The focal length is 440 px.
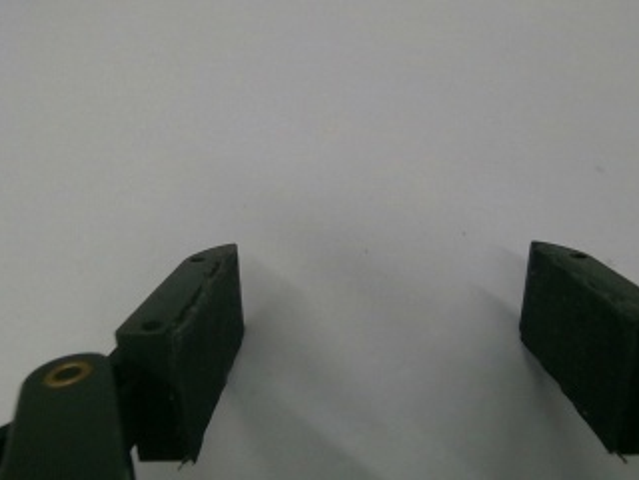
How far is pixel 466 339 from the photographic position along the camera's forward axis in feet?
0.431

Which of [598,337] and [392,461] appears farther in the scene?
[392,461]

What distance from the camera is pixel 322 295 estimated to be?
0.456 ft

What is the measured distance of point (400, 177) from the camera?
154mm

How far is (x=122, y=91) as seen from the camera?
0.573 feet

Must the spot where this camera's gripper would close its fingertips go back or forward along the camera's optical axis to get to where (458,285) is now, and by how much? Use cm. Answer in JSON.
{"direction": "forward", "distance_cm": 2.6}

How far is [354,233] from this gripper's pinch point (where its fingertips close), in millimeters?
36

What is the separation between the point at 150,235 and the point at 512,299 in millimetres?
121

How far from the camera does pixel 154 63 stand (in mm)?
180

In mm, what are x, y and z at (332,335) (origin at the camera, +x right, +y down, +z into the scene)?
(4, 29, 134)

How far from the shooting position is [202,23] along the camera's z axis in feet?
0.621

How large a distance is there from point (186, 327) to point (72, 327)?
8.7cm

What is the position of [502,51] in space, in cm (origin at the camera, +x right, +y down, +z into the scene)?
(7.7, -7.9, 17.7)

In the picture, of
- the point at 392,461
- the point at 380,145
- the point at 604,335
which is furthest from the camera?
the point at 380,145

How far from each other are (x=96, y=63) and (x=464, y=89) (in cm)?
14.9

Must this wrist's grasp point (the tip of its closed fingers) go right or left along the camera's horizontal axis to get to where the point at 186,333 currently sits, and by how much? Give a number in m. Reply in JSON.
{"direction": "left", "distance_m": 0.038}

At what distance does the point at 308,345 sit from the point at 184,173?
7.6 cm

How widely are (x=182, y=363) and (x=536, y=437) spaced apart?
0.340ft

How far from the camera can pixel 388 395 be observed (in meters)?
0.127

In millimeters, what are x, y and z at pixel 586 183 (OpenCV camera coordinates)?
(96, -20, 149)

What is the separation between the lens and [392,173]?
0.155m

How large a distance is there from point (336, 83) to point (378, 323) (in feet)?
0.317

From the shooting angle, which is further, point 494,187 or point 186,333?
point 494,187

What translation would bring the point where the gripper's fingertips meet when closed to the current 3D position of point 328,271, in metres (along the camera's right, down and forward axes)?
(-0.013, 0.004, 0.030)

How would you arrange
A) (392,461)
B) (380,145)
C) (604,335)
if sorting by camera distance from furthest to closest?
1. (380,145)
2. (392,461)
3. (604,335)

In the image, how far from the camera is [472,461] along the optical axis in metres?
0.119

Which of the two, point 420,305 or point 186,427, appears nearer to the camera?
point 186,427
